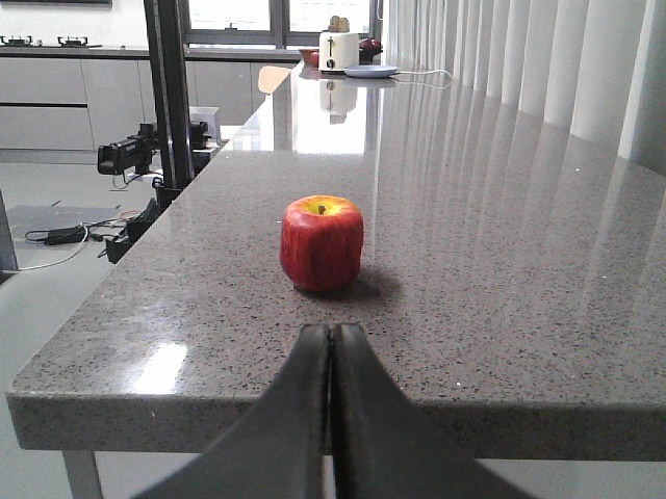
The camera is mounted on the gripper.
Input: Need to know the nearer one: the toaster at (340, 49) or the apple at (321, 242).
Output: The apple.
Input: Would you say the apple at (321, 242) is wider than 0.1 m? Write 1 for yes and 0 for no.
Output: 0
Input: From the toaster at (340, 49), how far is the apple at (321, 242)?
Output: ~202.8 cm.
